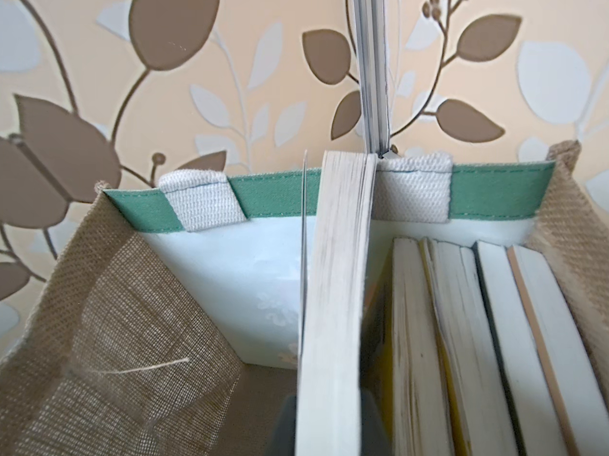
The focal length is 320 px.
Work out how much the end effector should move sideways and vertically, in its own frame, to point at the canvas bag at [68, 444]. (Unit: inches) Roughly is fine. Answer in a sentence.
In the tool frame, pointing the fingers straight at the canvas bag at [68, 444] calls for a shift of 5 inches to the left and 4 inches down.
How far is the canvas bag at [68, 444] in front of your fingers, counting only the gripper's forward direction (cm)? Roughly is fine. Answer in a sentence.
Depth-wise, along the approach, the canvas bag at [68, 444] lies in front of the fingers by 5 centimetres.
